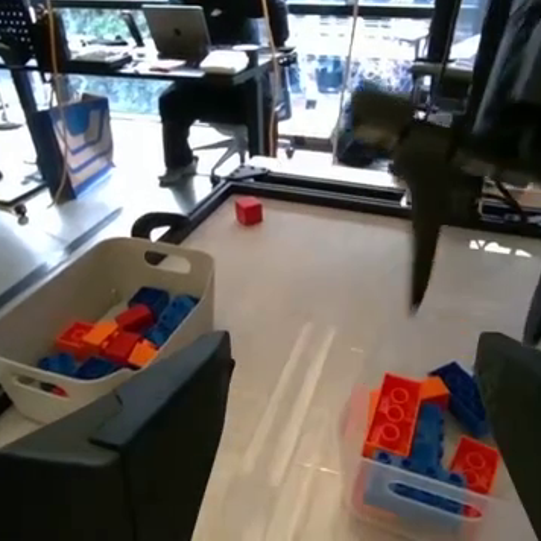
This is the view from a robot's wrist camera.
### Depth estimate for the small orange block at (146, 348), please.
Around 44.5 cm.

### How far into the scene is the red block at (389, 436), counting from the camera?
The depth is 36.3 cm.

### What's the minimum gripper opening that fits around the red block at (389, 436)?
The red block at (389, 436): about 3.1 cm.

